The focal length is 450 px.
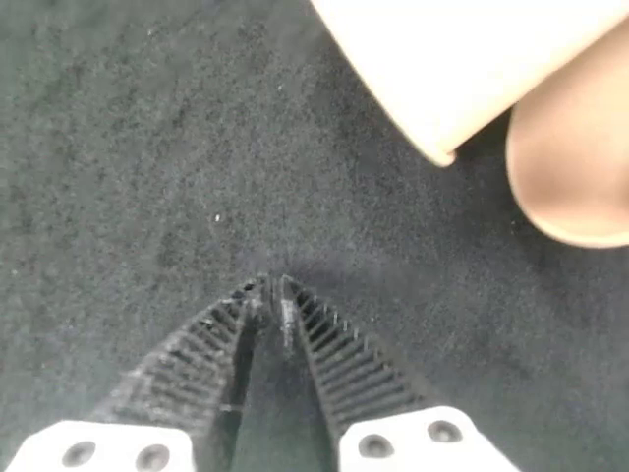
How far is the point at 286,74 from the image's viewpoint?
0.138 meters

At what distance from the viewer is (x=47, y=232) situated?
126 mm

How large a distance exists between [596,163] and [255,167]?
0.109 m

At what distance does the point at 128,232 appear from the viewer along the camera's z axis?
0.129 metres

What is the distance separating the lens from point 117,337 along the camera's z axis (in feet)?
0.418

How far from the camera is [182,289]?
0.130 metres

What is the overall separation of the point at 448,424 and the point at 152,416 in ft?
0.172

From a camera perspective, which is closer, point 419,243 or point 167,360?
point 167,360

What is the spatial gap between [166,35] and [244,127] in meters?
0.036

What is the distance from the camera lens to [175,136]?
0.434ft

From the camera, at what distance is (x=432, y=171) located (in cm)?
14.2

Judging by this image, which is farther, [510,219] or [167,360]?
[510,219]

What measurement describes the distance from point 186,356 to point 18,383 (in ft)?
0.209

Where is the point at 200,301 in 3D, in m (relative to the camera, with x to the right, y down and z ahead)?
(-0.032, 0.021, 0.131)

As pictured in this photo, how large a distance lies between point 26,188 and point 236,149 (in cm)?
6.0

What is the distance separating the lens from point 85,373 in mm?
125

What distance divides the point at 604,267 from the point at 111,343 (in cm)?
15.6

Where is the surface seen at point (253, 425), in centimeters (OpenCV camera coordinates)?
(-1.6, 5.7, 13.1)

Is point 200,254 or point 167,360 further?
point 200,254

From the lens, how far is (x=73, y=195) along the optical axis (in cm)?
12.7

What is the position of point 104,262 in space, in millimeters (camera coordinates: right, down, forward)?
(-58, 9, 128)
